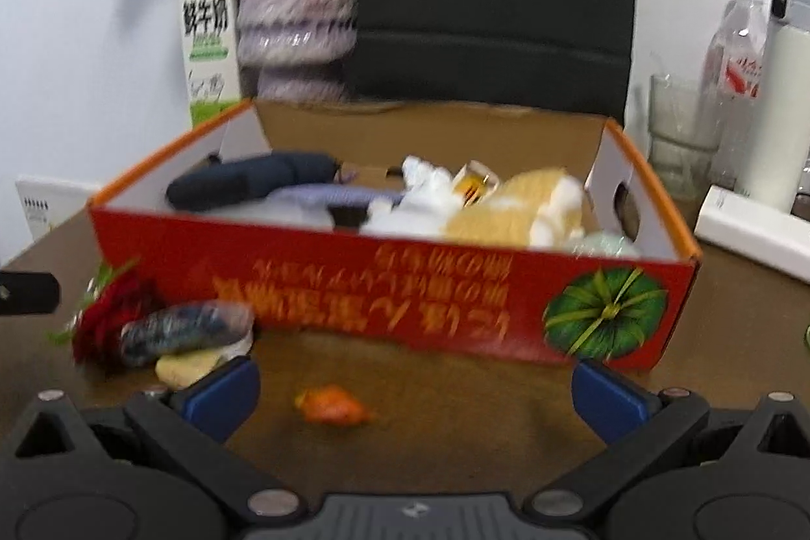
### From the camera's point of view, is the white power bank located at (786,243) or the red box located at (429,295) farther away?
The white power bank lies farther out.

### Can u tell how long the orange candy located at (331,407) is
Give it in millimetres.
33 millimetres or so.

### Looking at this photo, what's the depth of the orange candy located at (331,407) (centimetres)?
19.9 centimetres.

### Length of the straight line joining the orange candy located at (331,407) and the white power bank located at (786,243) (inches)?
Around 13.7 inches.

